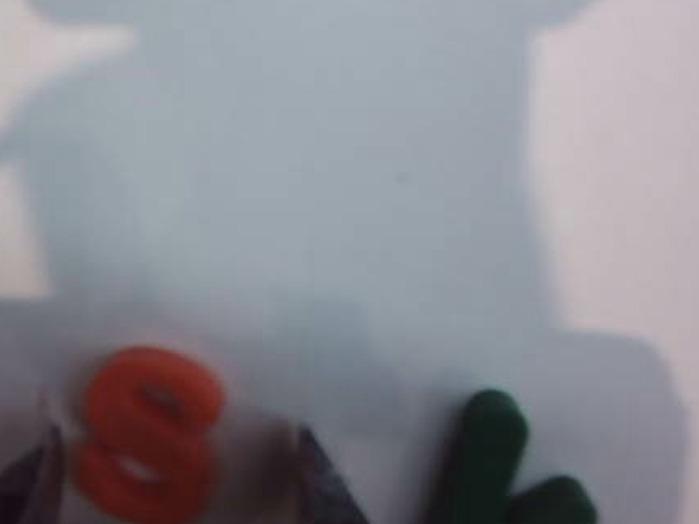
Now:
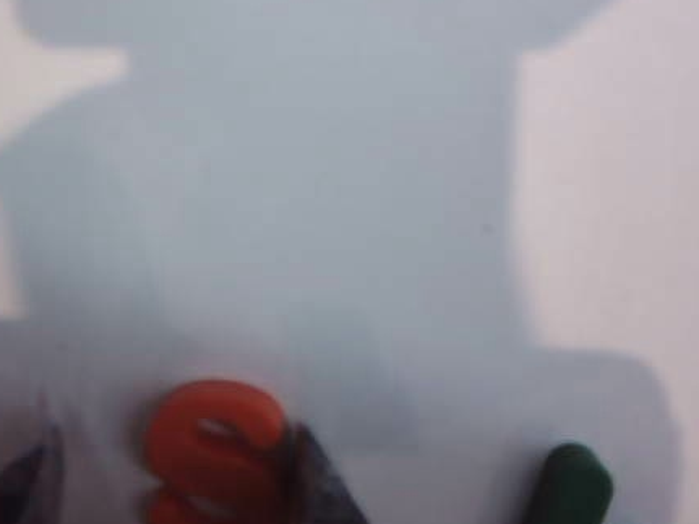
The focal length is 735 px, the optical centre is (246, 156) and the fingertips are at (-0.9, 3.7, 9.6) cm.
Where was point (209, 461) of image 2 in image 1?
[140, 424]
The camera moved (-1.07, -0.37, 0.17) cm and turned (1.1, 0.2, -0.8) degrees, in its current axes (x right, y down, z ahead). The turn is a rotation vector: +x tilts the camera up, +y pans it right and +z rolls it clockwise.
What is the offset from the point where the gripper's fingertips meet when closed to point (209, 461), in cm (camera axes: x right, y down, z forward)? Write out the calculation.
Same point in image 1: (140, 424)
Lens distortion: small
With the camera's turn undone = (140, 424) rotated by (-1.1, -0.2, 0.8) degrees = (133, 439)
Parallax in x = 133 - 209 = -76 px
Pixels from centre = 133 - 246 = -113 px
Depth = (focal length * move right - pixels from centre * move ahead) / parallax = (735 * (-1.07) - (-113) * 0.17) / (-76) = (-786.45 - (-19.21)) / (-76) = -767.24 / (-76) = 10.1 cm
Right of the camera = (x - centre x) * depth / focal length = (209 - 246) * 10.1 / 735 = -0.5 cm
Down from the camera = (y - centre y) * depth / focal length = (461 - 156) * 10.1 / 735 = 4.2 cm
Offset = (right, down, depth) - fingertips = (-0.5, 4.2, 10.1) - (-0.9, 3.7, 9.6) = (0.4, 0.5, 0.5) cm
Would the fingertips close on that exact spot? yes
